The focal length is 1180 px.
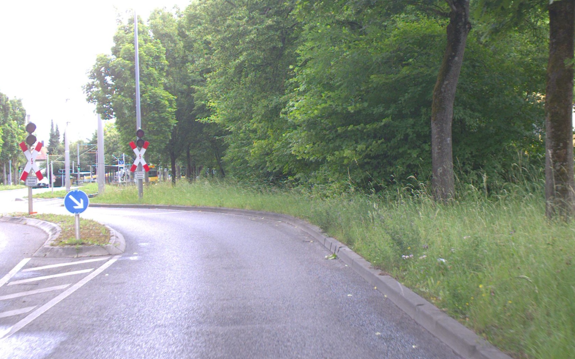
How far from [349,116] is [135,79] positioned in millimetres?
29578

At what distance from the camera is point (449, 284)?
38.7 feet

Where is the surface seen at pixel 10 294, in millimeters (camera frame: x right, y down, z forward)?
(-3168, 1307, 13503)

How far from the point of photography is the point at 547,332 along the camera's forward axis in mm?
8371

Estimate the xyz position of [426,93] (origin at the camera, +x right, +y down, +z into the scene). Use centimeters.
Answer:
(280, -173, 2387)

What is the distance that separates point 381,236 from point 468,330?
8184 mm

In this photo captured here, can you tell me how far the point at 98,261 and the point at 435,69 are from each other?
944 centimetres

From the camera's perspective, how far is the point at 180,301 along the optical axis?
12629 millimetres

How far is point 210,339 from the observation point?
9.90 metres

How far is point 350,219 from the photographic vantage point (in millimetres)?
18471

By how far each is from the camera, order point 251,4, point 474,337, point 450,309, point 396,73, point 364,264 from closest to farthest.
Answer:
point 474,337 < point 450,309 < point 364,264 < point 396,73 < point 251,4

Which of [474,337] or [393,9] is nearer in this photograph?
[474,337]

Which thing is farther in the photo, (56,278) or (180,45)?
(180,45)

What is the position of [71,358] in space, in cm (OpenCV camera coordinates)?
(-166, 137, 908)

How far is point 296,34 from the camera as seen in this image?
3898 cm

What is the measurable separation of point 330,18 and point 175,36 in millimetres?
34571

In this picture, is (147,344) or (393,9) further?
(393,9)

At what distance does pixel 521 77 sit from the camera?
973 inches

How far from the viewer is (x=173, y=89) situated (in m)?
54.6

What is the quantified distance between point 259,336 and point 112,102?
45067 millimetres

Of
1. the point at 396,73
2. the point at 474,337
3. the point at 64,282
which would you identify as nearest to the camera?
the point at 474,337

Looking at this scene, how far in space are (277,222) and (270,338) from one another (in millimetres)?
17019

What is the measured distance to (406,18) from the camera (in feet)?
95.8
